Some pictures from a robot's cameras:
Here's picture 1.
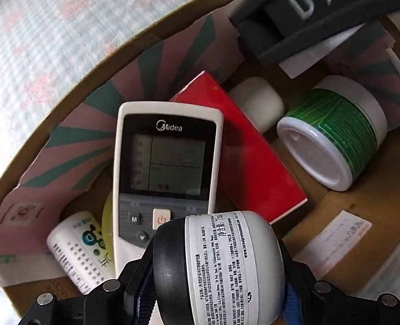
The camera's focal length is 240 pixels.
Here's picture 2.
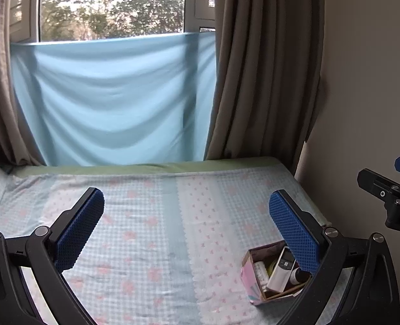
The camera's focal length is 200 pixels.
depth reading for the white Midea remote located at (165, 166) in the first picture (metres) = 0.136
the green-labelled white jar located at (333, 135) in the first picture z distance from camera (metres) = 0.123
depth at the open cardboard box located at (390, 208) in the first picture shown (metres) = 0.102
